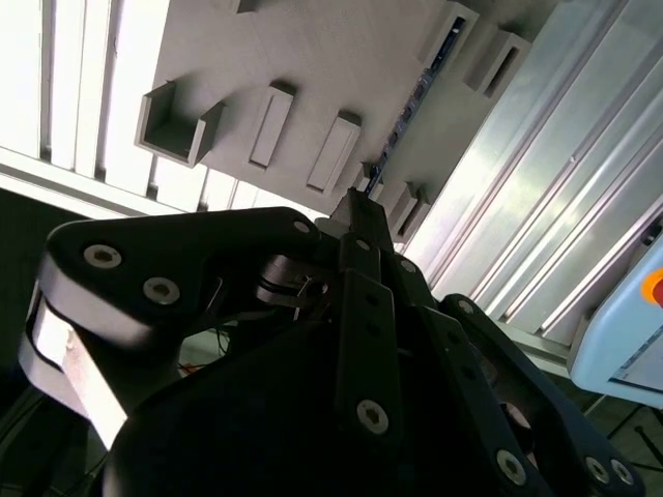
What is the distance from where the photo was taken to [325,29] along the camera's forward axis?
0.802 feet

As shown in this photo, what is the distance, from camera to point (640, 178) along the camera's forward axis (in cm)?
29.2

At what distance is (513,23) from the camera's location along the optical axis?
0.240 meters

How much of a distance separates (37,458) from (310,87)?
2.004 meters

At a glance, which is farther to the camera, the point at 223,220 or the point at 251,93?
the point at 251,93

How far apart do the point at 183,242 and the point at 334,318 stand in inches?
1.43

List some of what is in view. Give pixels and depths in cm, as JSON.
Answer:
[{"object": "thin dark green-black memory stick", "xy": [414, 98], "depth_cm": 25.2}, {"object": "silver slatted aluminium worktop", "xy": [539, 207], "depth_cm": 30.8}]

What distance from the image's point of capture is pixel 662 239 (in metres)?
0.287

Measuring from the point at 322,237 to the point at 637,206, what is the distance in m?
0.298

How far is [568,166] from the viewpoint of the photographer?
0.952 feet

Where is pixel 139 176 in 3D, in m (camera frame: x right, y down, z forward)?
(-0.144, -0.052, 0.308)

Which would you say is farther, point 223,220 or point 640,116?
point 640,116

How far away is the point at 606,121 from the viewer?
273 millimetres

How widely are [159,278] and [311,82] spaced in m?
0.216

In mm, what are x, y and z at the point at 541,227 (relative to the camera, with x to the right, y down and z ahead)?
(164, -14, 317)

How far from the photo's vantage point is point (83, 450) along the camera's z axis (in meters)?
1.838

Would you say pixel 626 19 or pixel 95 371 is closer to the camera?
pixel 95 371

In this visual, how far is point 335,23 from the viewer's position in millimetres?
243
